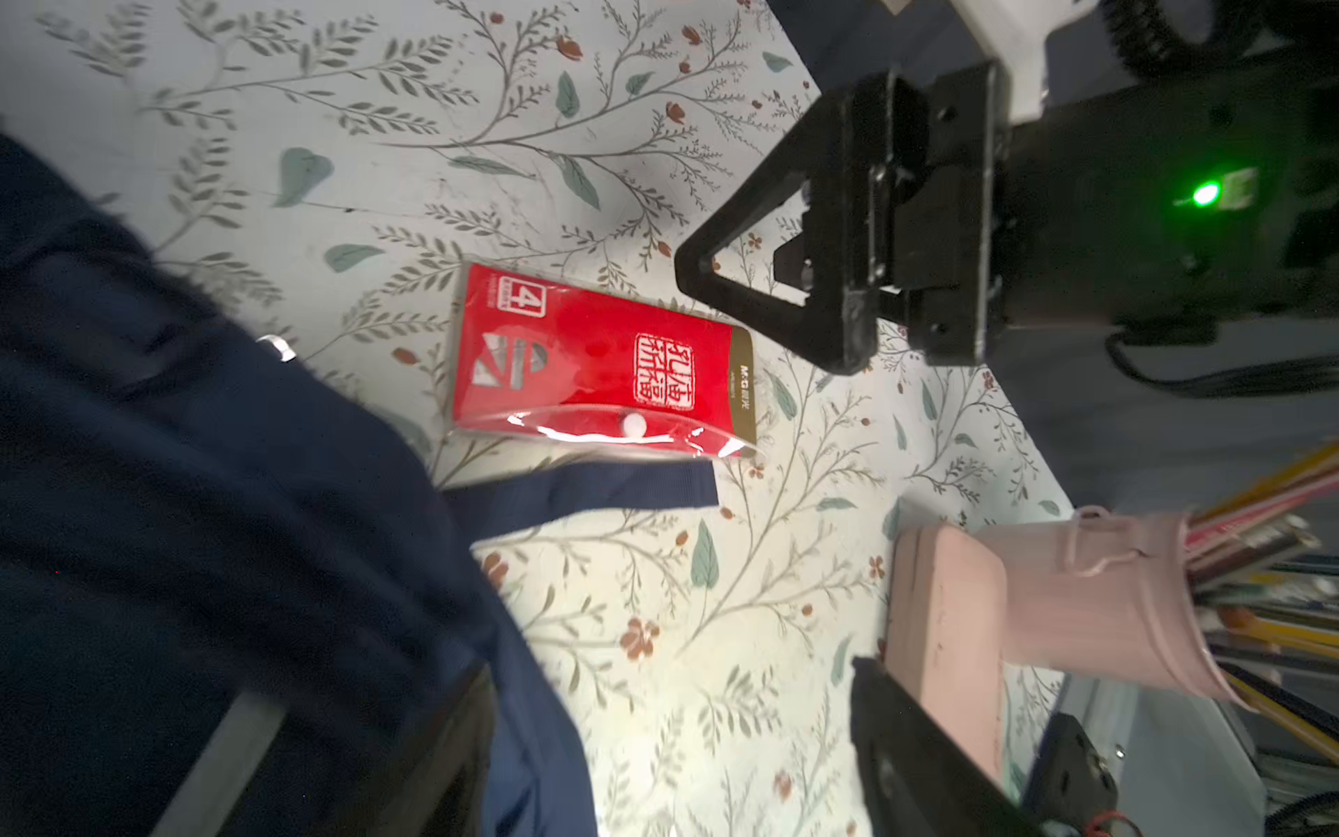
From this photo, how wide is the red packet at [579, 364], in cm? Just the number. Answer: 7.6
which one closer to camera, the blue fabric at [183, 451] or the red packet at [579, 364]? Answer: blue fabric
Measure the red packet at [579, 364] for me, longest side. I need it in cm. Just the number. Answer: 16.0
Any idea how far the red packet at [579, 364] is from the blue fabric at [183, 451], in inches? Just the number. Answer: 5.7
